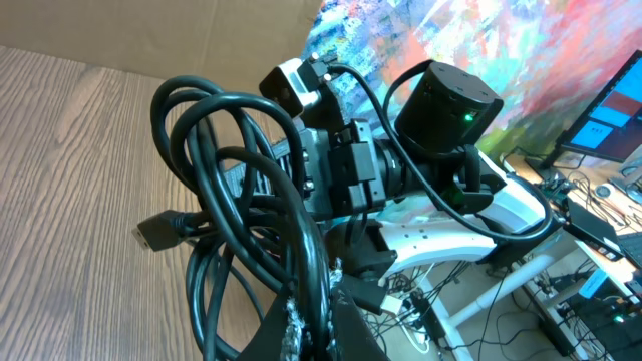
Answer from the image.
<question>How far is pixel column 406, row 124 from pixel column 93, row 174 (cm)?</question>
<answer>48.6</answer>
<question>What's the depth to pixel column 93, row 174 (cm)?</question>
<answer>50.3</answer>
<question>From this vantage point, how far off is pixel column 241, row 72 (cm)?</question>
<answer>79.3</answer>
